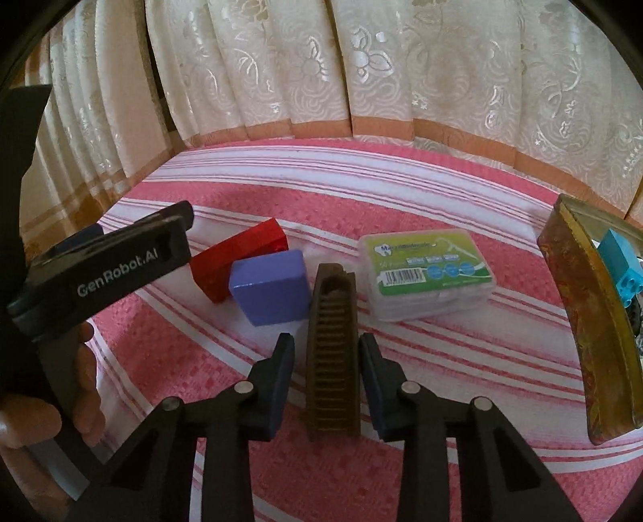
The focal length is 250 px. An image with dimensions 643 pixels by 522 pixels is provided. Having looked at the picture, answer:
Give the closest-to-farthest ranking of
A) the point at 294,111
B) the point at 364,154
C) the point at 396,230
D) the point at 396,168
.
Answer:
the point at 396,230 < the point at 396,168 < the point at 364,154 < the point at 294,111

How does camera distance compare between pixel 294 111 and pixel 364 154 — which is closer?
pixel 364 154

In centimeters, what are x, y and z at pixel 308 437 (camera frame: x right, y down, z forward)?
(-0.7, 7.4, 9.7)

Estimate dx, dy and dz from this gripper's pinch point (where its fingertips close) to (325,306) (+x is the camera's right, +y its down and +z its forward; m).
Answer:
(0.000, -0.021, 0.000)

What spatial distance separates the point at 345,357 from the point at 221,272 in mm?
87

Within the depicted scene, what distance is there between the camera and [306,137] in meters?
0.347

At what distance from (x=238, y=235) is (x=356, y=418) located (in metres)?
0.124

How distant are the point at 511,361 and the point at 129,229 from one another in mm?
203

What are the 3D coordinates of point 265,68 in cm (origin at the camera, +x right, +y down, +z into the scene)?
(-9.0, -31.7, 26.9)

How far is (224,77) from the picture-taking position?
286 millimetres

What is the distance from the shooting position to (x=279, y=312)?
134mm

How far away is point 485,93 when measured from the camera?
192mm

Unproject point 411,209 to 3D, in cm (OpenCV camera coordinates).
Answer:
(7.8, -5.9, 20.4)

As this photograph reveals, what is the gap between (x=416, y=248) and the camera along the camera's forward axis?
13.7 cm

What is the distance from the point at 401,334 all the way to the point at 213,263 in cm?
11.7

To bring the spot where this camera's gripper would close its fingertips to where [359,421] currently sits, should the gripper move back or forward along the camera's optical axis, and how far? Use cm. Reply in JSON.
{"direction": "back", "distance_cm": 3.6}

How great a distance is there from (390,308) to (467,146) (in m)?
0.296

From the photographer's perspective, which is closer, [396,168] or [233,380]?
[233,380]

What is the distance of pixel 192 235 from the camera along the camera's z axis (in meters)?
0.212

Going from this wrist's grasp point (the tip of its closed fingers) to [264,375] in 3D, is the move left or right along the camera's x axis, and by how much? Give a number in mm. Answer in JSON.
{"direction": "left", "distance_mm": 23}

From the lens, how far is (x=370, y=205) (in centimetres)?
21.2

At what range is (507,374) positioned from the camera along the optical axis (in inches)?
4.09

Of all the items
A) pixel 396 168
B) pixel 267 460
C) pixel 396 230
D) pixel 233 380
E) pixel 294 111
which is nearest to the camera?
pixel 267 460

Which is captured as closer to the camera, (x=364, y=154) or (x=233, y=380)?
(x=233, y=380)

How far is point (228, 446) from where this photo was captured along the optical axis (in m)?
0.050

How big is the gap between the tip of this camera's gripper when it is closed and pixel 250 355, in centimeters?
4.4

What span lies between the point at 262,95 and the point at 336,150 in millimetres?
168
